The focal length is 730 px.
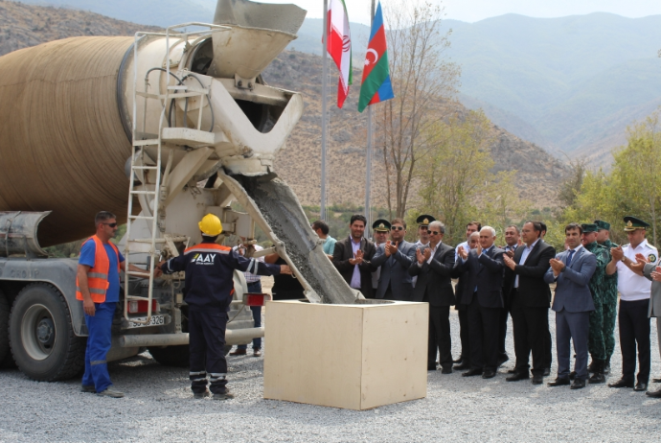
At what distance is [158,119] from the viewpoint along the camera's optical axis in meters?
7.97

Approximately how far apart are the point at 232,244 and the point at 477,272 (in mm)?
3019

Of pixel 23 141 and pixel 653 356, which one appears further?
pixel 653 356

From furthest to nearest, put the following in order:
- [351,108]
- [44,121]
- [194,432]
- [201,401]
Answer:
1. [351,108]
2. [44,121]
3. [201,401]
4. [194,432]

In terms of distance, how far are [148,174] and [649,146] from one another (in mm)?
18318

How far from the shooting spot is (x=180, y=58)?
25.8 ft

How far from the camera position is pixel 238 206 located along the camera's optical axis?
2586 centimetres

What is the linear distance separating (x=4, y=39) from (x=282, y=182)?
147 feet

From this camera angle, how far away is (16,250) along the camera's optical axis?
8.62 m

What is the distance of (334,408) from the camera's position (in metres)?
6.67

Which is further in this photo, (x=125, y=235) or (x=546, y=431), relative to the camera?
(x=125, y=235)

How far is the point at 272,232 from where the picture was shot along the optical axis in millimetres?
7699

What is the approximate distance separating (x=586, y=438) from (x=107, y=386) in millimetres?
4553

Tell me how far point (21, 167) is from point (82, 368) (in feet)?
8.68

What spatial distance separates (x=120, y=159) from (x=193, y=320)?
2251 millimetres

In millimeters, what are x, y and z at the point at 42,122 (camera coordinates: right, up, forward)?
(-3379, 1164, 8516)

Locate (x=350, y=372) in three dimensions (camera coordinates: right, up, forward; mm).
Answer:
(179, -1373, 6602)

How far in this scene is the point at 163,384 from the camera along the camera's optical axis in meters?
8.04

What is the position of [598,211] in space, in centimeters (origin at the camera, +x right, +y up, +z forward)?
(843, 32, 2283)

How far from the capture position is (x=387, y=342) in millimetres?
6824

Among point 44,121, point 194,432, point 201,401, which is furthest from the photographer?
point 44,121

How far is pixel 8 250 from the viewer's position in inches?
340

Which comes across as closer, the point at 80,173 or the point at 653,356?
the point at 80,173
